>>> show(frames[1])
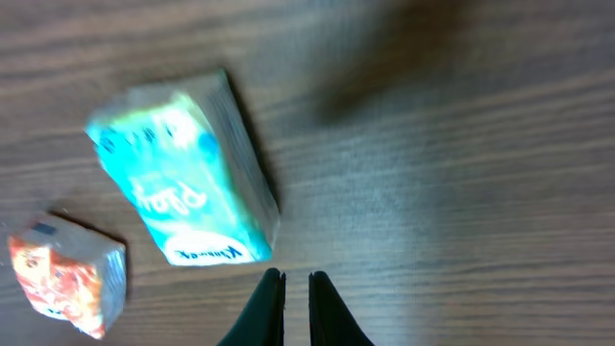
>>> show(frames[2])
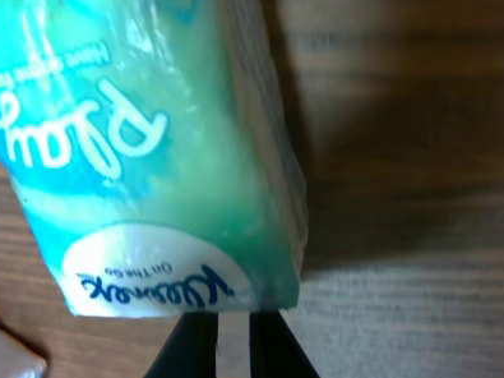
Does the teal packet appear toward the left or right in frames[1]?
left
